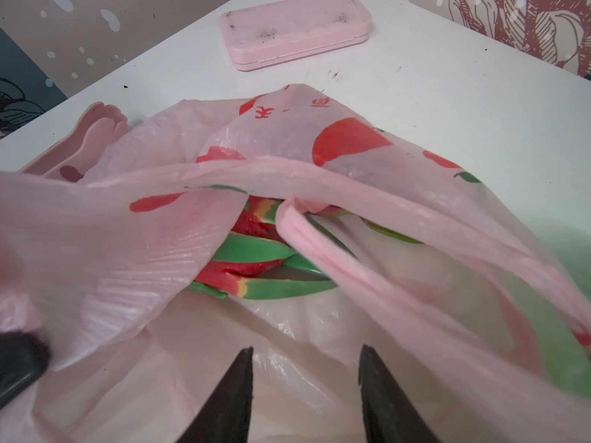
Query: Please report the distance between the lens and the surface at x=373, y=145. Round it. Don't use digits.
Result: Eleven centimetres.
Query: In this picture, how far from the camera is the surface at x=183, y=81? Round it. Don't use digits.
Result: Thirty-three centimetres.
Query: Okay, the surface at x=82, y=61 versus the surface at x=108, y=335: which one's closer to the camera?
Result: The surface at x=108, y=335.
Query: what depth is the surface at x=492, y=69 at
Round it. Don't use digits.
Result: Thirty-three centimetres.
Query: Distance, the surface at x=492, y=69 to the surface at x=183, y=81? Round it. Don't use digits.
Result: Forty-two centimetres.
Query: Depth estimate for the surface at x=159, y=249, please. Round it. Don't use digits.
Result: Twelve centimetres.
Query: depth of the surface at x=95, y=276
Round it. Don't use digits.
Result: Eleven centimetres.
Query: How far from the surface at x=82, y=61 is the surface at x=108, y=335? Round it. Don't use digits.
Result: Forty-four centimetres.
